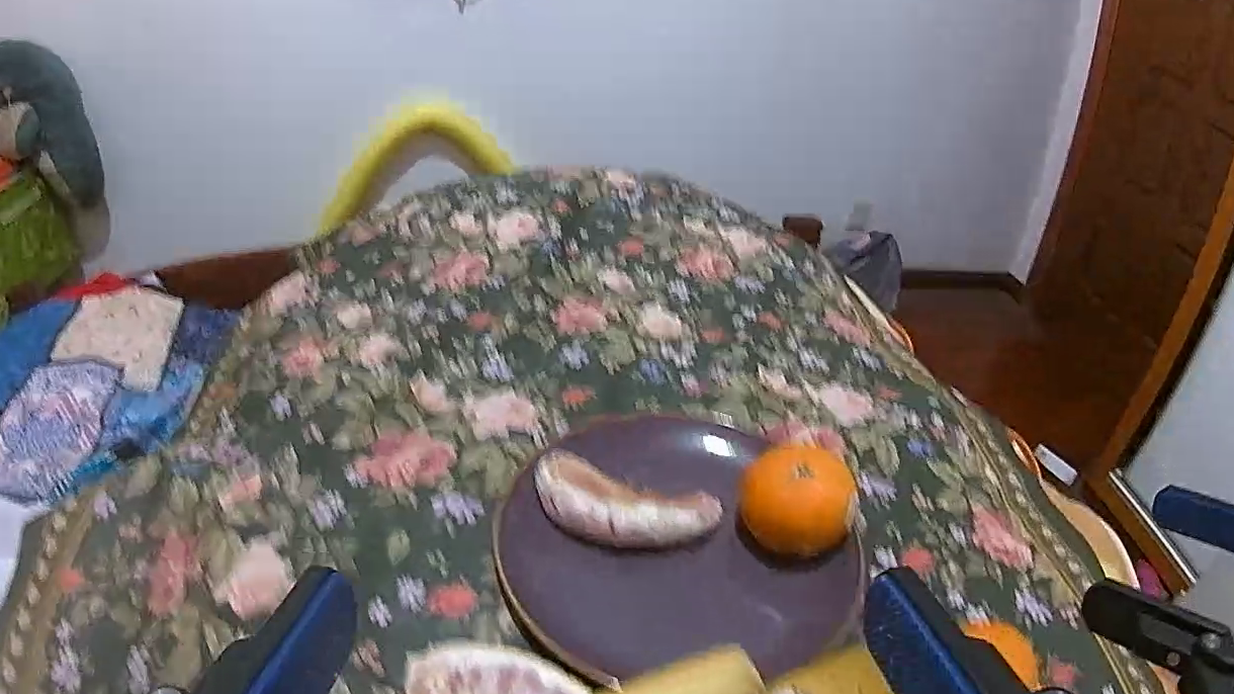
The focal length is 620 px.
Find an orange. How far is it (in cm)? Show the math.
Position in the image: (796, 499)
Opposite edges: (793, 559), (802, 443)
Span in pixels = √((802 − 793)² + (559 − 443)²) = 116 px
Real span ≈ 6.2 cm
Distance = focal length × real span / span in pixels = 620 × 6.2 / 116 = 33.1 cm
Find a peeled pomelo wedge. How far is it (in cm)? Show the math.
Position in the image: (627, 514)
Opposite edges: (534, 483), (707, 535)
Span in pixels = √((707 − 534)² + (535 − 483)²) = 181 px
Real span ≈ 9.6 cm
Distance = focal length × real span / span in pixels = 620 × 9.6 / 181 = 32.9 cm
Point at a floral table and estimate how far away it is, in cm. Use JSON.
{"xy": [612, 312], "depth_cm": 53.1}
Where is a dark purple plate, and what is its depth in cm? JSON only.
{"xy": [673, 605], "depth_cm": 29.5}
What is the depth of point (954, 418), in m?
0.45
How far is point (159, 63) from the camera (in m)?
1.00
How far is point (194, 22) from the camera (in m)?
0.98
